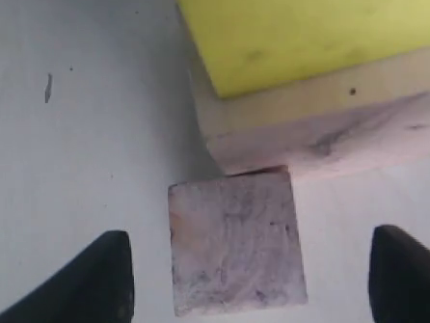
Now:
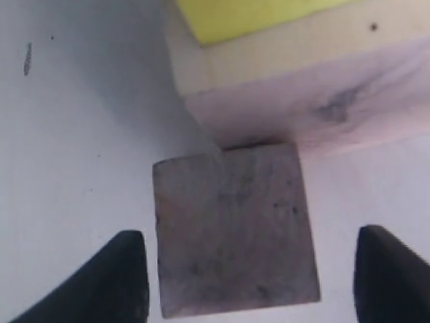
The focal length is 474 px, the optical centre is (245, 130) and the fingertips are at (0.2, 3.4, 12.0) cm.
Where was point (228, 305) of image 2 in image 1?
[231, 306]
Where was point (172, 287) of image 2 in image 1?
[183, 291]
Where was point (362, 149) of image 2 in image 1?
[342, 177]
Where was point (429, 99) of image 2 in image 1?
[397, 140]
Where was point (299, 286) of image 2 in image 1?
[290, 291]
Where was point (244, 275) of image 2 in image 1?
[244, 281]
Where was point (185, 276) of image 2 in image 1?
[195, 281]
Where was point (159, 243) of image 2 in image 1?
[173, 253]
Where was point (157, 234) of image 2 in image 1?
[171, 246]
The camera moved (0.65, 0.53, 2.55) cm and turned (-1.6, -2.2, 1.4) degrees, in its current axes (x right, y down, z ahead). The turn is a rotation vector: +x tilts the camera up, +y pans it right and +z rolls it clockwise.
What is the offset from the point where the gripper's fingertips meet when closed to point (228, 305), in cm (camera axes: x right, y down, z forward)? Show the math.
Match in image 1: (231, 306)
Lens distortion: small
Without the rotation = (231, 306) rotated by (1.6, 2.2, -1.4) degrees = (253, 291)
Shift in x = 253 - 228 = 25 px
Pixels from centre = 253 - 245 = 8 px
Depth = (focal length · move right - pixels from centre · move ahead) / shift = (474 · 0.65 - 8 · 2.55) / 25 = (308.1 - 20.4) / 25 = 287.7 / 25 = 11.5 cm
Right of the camera = (x - centre x) · depth / focal length = (228 - 245) · 11.5 / 474 = -0.4 cm
Down from the camera = (y - centre y) · depth / focal length = (305 - 130) · 11.5 / 474 = 4.2 cm
Offset = (right, down, depth) - fingertips = (-0.4, 4.2, 11.5) - (0.2, 3.4, 12.0) = (-0.6, 0.8, -0.5) cm
Between the fingers? yes
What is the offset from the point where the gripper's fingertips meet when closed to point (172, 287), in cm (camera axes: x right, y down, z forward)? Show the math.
Match in image 1: (183, 291)
Lens distortion: small
Without the rotation = (183, 291) rotated by (1.6, 2.2, -1.4) degrees = (206, 277)
Shift in x = 206 - 172 = 34 px
Pixels from centre = 206 - 245 = -39 px
Depth = (focal length · move right - pixels from centre · move ahead) / shift = (474 · 0.65 - (-39) · 2.55) / 34 = (308.1 - (-99.45)) / 34 = 407.55 / 34 = 12.0 cm
Right of the camera = (x - centre x) · depth / focal length = (172 - 245) · 12.0 / 474 = -1.8 cm
Down from the camera = (y - centre y) · depth / focal length = (287 - 130) · 12.0 / 474 = 4.0 cm
Offset = (right, down, depth) - fingertips = (-1.8, 4.0, 12.0) - (0.2, 3.4, 12.0) = (-2.0, 0.6, 0.0) cm
Between the fingers? yes
